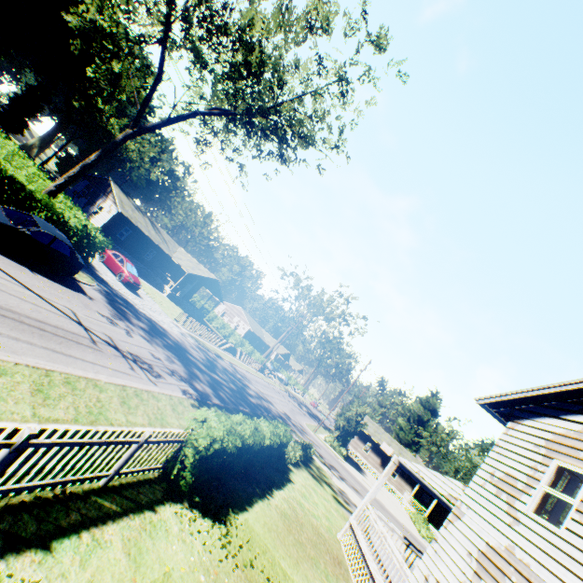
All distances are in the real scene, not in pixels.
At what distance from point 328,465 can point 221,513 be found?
2127 cm

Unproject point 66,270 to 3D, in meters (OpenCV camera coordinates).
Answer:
(-10.98, -0.99, 14.49)

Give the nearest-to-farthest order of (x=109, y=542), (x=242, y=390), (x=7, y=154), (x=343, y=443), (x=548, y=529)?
(x=109, y=542) < (x=548, y=529) < (x=242, y=390) < (x=7, y=154) < (x=343, y=443)

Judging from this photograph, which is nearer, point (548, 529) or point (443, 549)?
point (548, 529)

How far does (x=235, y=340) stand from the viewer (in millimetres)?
54670

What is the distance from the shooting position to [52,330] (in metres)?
9.66

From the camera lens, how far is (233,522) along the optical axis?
27.3ft

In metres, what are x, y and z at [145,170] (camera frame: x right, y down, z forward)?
(-35.76, -29.51, 72.52)

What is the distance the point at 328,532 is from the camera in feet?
43.1

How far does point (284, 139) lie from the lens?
22237 mm

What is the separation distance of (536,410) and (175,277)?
45.8 metres

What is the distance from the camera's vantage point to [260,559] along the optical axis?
25.8ft

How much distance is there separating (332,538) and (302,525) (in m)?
2.33

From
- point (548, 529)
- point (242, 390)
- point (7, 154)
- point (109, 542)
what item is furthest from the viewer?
point (7, 154)

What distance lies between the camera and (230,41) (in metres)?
17.5

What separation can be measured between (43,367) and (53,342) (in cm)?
193

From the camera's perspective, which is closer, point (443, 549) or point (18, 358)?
point (18, 358)

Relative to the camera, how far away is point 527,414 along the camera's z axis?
31.6 ft

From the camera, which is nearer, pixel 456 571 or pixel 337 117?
pixel 456 571

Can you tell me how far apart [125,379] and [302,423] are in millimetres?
30623

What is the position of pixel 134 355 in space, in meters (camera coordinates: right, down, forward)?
(-7.01, 2.88, 13.30)

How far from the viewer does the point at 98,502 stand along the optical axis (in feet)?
18.3

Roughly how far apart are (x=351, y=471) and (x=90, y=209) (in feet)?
143
